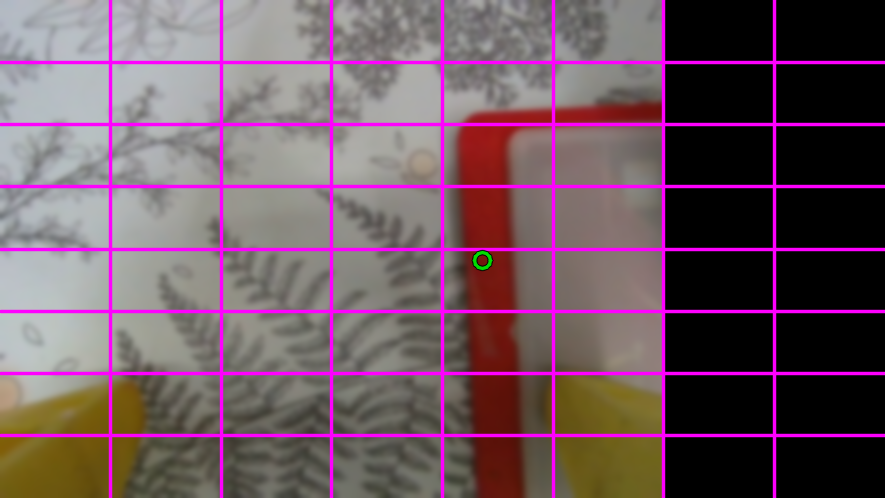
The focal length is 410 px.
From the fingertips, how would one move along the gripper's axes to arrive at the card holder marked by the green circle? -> Right 1.3 in, then up 1.0 in, then forward 0.7 in
